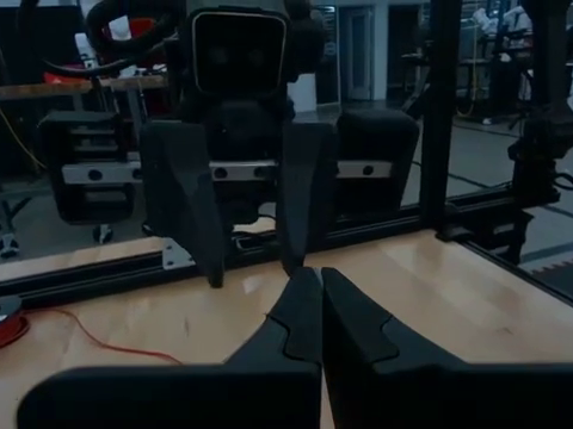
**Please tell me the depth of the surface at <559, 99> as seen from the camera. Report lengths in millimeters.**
The surface at <559, 99> sits 668mm from the camera.

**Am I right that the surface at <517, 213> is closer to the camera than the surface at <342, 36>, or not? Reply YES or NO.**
YES

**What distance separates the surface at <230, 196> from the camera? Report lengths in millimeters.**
In camera coordinates, the surface at <230, 196> has a depth of 214mm.

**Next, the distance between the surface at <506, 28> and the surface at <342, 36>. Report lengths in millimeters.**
The vector from the surface at <506, 28> to the surface at <342, 36> has a length of 1987mm.

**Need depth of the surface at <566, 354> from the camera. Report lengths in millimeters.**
Along the camera's viewing axis, the surface at <566, 354> is 362mm out.

